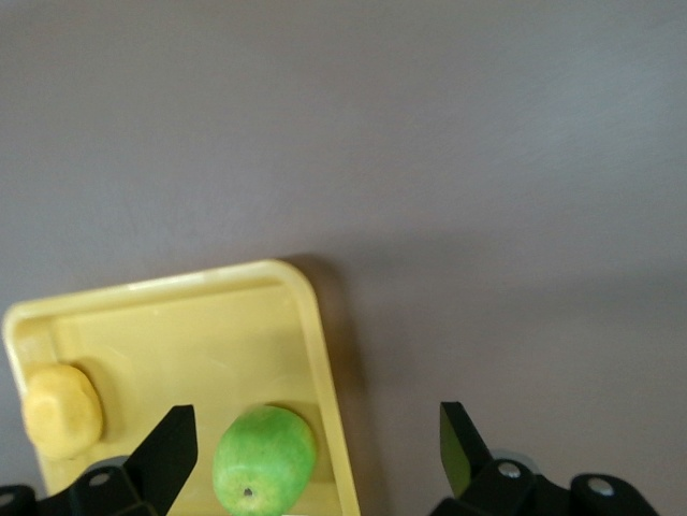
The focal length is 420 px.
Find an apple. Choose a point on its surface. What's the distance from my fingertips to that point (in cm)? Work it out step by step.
Where the fingertips would meet: pixel (318, 411), depth ≈ 16.4 cm
Apple: pixel (262, 458), depth ≈ 30.7 cm
Forward = object depth − fingertip depth = 30.7 − 16.4 = 14.3 cm
Right of the fingertips ≈ -5.1 cm
Down from the fingertips ≈ 8.8 cm
Straight-line distance = √(forward² + right² + down²) = √(14.3² + (-5.1)² + 8.8²) = 17.5 cm
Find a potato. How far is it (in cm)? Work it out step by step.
Pixel: (61, 407)
Opposite edges: (48, 365), (75, 455)
Apparent size = √((75 − 48)² + (455 − 365)²) = 94 px
True size ≈ 8.5 cm
Distance = focal length × true size / apparent size = 420 × 8.5 / 94 = 38.0 cm
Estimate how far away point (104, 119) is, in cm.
36.6
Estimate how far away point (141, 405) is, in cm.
39.9
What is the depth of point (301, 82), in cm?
31.3
